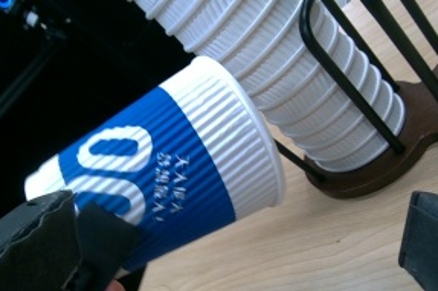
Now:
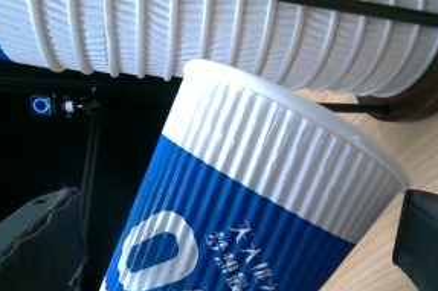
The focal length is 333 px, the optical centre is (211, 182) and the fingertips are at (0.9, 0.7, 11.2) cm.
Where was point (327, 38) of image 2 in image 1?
[318, 101]
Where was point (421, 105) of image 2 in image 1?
[346, 188]
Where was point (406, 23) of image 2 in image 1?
[370, 124]
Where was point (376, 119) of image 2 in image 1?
[310, 183]
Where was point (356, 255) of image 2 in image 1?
[239, 280]
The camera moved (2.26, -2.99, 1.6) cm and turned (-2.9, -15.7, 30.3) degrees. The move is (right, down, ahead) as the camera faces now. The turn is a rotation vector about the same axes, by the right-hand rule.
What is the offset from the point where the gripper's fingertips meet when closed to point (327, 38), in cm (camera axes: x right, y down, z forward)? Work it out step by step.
Same point in image 1: (318, 101)
Lens distortion: small
Corrected for the turn = (318, 101) rotated by (2.9, 15.7, -30.3) degrees = (358, -2)
Disparity in y = -2 - 38 = -40 px
Pixels from centre = -2 - 182 = -184 px
Depth = (focal length * move down - pixels from centre * move ahead) / disparity = (333 * (-2.99) - (-184) * 1.6) / (-40) = (-995.67 - (-294.4)) / (-40) = -701.27 / (-40) = 17.5 cm
Right of the camera = (x - centre x) * depth / focal length = (327 - 211) * 17.5 / 333 = 6.1 cm
Down from the camera = (y - centre y) * depth / focal length = (38 - 182) * 17.5 / 333 = -7.6 cm
From the fingertips = (right, down, depth) - fingertips = (6.1, -7.6, 17.5) - (0.9, 0.7, 11.2) = (5.2, -8.3, 6.3) cm
Is that point where the fingertips would close? no
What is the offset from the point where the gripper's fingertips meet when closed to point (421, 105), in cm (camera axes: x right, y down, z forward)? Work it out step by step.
Same point in image 1: (346, 188)
Lens distortion: small
Corrected for the turn = (346, 188) rotated by (2.9, 15.7, -30.3) degrees = (441, 64)
Disparity in y = 64 - 105 = -41 px
Pixels from centre = 64 - 182 = -118 px
Depth = (focal length * move down - pixels from centre * move ahead) / disparity = (333 * (-2.99) - (-118) * 1.6) / (-41) = (-995.67 - (-188.8)) / (-41) = -806.87 / (-41) = 19.7 cm
Right of the camera ≈ 12.6 cm
Down from the camera ≈ -4.6 cm
From the fingertips = (right, down, depth) - fingertips = (12.6, -4.6, 19.7) - (0.9, 0.7, 11.2) = (11.7, -5.3, 8.5) cm
Is that point where the fingertips would close? no
